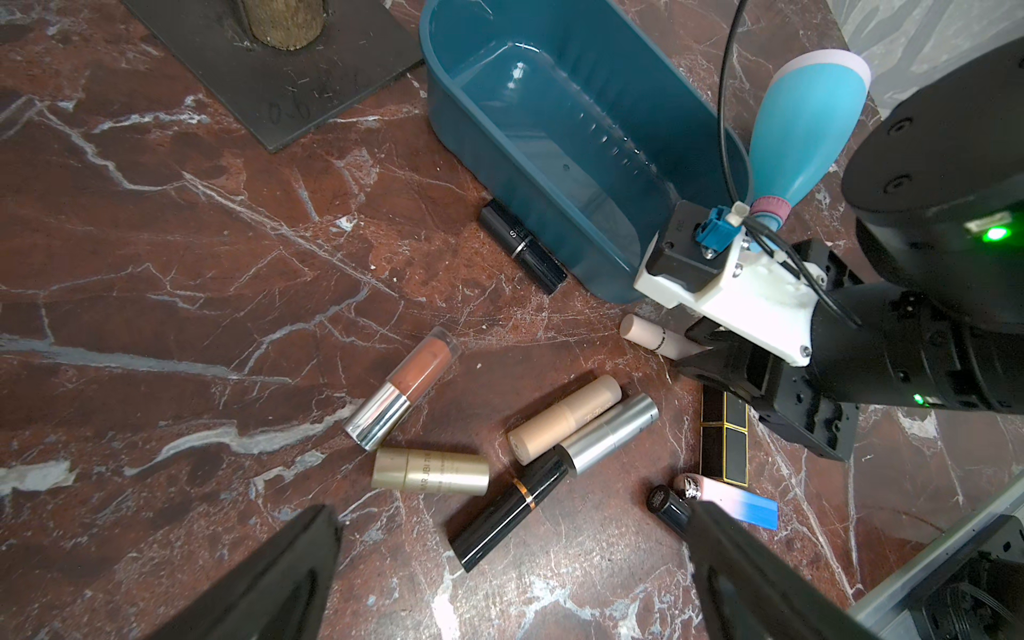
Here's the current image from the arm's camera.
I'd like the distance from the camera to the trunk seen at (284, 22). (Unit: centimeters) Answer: 22.9 cm.
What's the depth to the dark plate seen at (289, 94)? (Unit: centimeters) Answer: 24.2 cm.
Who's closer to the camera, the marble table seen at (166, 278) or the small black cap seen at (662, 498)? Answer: The marble table.
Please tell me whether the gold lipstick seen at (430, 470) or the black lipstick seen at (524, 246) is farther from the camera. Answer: The black lipstick.
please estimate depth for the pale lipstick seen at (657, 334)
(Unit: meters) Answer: 0.275 m.
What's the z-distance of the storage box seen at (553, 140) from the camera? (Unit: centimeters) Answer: 30.5 cm.
